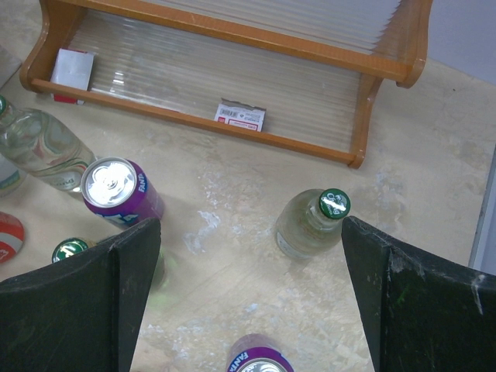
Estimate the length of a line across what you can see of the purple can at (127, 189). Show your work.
True size ≈ 6.1 cm
Edge pixels: (94, 212), (146, 177)
Apparent size = √((146 - 94)² + (212 - 177)²) = 63 px
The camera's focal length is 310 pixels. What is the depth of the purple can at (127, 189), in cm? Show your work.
Distance = focal length × true size / apparent size = 310 × 6.1 / 63 = 30.0 cm
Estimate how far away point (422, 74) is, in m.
0.513
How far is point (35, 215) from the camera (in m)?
0.399
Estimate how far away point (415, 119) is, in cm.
48.4
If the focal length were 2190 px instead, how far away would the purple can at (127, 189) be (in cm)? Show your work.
Distance = focal length × true size / apparent size = 2190 × 6.1 / 63 = 212.0 cm
